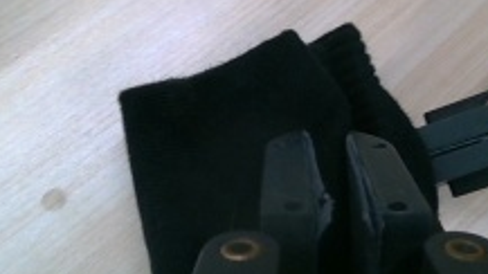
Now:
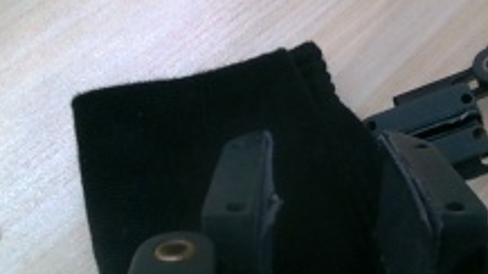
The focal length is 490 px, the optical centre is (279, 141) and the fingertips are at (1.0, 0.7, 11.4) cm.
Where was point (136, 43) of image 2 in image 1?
[187, 22]
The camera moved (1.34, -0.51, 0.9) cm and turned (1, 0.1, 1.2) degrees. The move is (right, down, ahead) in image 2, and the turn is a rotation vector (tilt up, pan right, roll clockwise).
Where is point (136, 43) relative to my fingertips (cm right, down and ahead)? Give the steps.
Match in image 1: (187, 22)
Lens distortion: small
Corrected for the turn = (187, 22) rotated by (-1, -0.1, -1.2) degrees = (184, 33)
Parallax in x = 184 − 136 = 48 px
Pixels from centre = 184 − 279 = -95 px
Depth = (focal length × move right − pixels from centre × move ahead) / parallax = (490 × 1.34 − (-95) × 0.9) / 48 = (656.6 − (-85.5)) / 48 = 742.1 / 48 = 15.5 cm
Right of the camera = (x − centre x) × depth / focal length = (136 − 279) × 15.5 / 490 = -4.5 cm
Down from the camera = (y − centre y) × depth / focal length = (43 − 141) × 15.5 / 490 = -3.1 cm
Offset = (right, down, depth) − fingertips = (-4.5, -3.1, 15.5) − (1.0, 0.7, 11.4) = (-5.5, -3.8, 4.1) cm
Is that point where the fingertips would close? no
